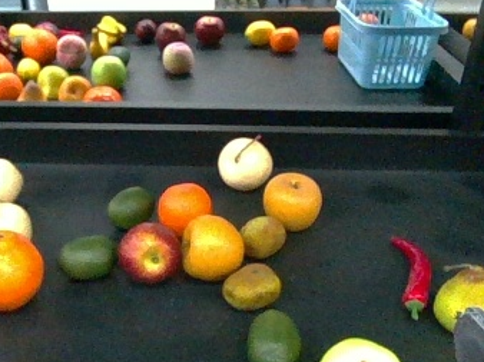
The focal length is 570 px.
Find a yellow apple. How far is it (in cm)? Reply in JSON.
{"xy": [294, 201], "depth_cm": 85.3}
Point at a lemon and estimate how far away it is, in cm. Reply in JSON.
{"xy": [261, 33], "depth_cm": 170.5}
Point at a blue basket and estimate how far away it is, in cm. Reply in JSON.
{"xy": [393, 39], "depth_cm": 133.9}
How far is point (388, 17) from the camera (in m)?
1.556
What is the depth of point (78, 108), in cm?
110.3
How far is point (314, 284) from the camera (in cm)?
76.0
